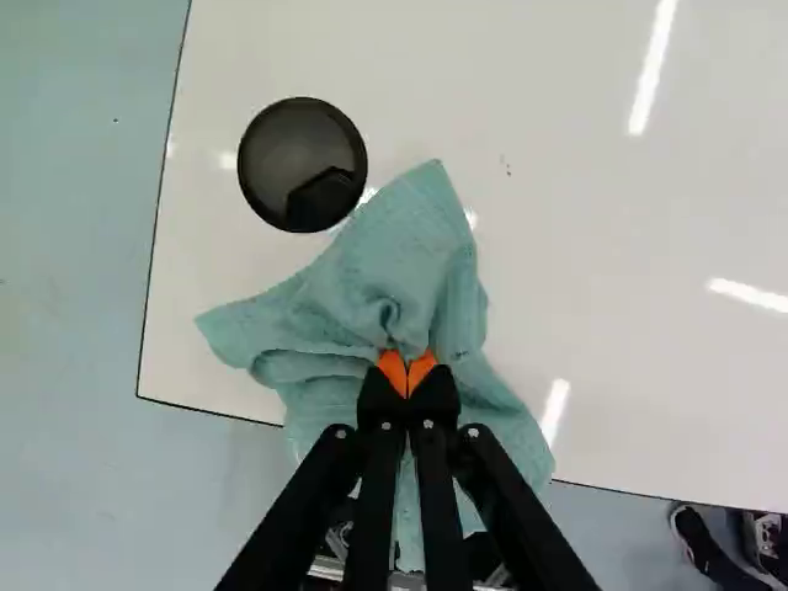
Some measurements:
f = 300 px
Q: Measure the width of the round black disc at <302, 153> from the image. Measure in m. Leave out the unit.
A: 0.089
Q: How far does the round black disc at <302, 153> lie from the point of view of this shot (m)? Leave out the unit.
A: 0.201
